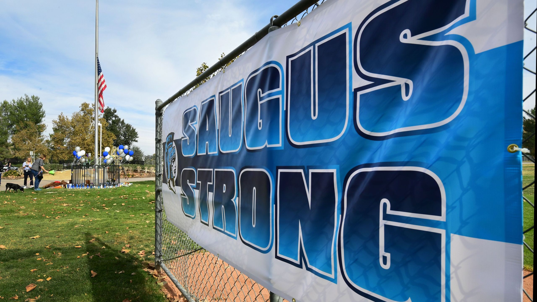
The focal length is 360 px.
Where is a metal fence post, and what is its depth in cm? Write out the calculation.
Location: (158, 184)
Opposite edges: (158, 265), (159, 99)
Apparent size = √((159 - 158)² + (265 - 99)²) = 166 px
True size ≈ 122.0 cm
Depth = focal length · true size / apparent size = 360 · 122.0 / 166 = 264.6 cm
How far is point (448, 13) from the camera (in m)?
0.923
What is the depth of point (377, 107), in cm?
102.4
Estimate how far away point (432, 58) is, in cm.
94.2
